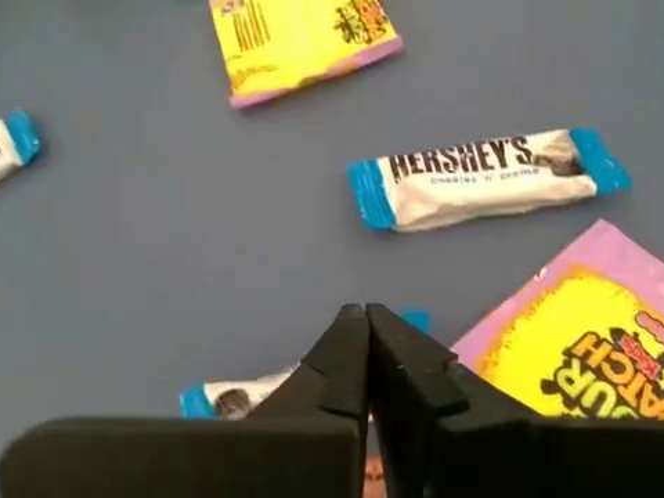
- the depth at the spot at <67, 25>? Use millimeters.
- 250 mm
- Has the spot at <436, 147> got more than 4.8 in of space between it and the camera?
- Yes
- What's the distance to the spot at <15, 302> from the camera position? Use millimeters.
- 190 mm
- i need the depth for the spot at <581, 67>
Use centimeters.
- 17.8 cm
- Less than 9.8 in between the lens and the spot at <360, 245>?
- Yes
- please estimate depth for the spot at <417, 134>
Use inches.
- 7.1 in
